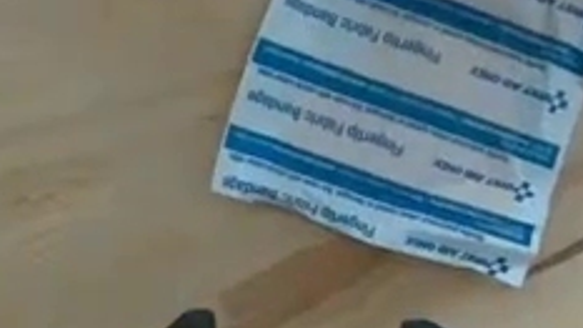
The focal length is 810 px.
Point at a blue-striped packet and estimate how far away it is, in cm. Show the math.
Location: (414, 63)
Opposite edges: (266, 11), (576, 116)
Size in pixels = √((576 - 266)² + (116 - 11)²) = 327 px
Actual size ≈ 6.1 cm
Depth = focal length × actual size / size in pixels = 810 × 6.1 / 327 = 15.1 cm
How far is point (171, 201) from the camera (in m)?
0.154
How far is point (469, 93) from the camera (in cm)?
15.1
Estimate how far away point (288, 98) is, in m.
0.149
